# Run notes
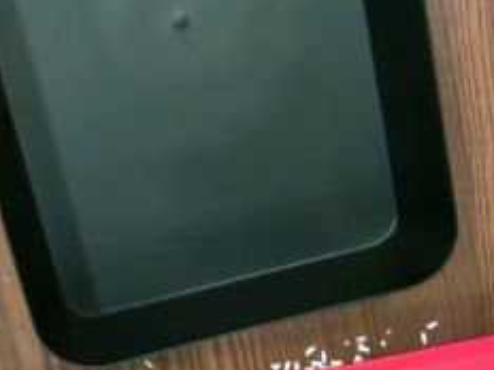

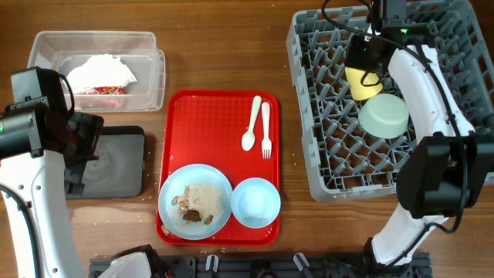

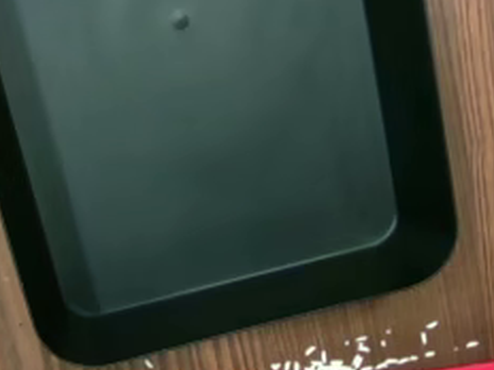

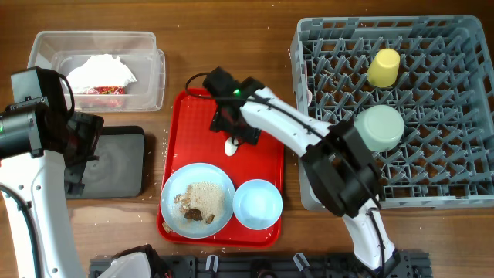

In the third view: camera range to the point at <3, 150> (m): 0.303
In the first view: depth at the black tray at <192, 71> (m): 0.320
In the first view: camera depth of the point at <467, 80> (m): 0.346
